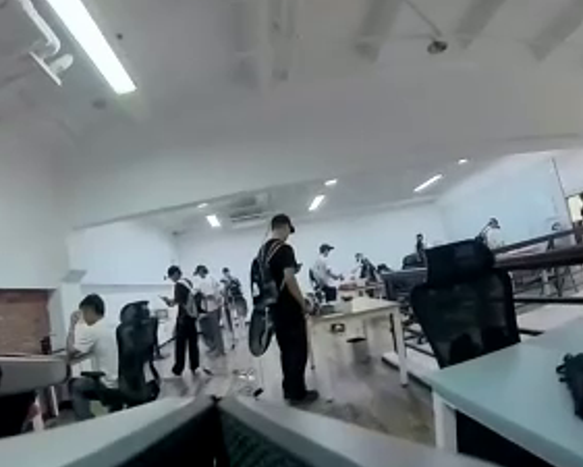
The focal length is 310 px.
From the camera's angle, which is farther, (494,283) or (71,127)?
(71,127)

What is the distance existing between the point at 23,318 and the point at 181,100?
3.046 metres

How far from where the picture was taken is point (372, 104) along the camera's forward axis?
371.7 cm

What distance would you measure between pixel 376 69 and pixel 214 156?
233.7 centimetres

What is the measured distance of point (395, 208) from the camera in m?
5.996

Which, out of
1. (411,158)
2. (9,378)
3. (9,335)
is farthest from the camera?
(411,158)

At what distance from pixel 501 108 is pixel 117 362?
17.614 feet

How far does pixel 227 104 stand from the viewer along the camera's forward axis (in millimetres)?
3506

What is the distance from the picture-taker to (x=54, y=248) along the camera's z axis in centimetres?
295.8

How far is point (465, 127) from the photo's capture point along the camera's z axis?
3.838 m

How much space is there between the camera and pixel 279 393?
9.572 ft

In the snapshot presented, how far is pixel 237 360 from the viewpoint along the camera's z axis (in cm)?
421.7

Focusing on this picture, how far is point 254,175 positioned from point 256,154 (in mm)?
249

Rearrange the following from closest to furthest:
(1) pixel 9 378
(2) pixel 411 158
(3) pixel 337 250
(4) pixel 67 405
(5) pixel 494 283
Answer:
(1) pixel 9 378 < (5) pixel 494 283 < (4) pixel 67 405 < (2) pixel 411 158 < (3) pixel 337 250

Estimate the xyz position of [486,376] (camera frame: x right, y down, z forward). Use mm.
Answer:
(590, 408, 836)

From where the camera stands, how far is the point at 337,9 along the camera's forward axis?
9.382 ft

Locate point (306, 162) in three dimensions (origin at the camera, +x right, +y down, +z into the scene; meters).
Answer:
(0.174, -0.789, 3.510)

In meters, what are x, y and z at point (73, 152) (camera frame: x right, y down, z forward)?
(-2.675, -1.059, 3.235)

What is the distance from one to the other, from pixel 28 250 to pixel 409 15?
15.800 feet

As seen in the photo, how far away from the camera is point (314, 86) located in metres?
3.659

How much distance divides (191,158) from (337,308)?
223.8cm

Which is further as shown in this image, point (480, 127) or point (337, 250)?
point (337, 250)
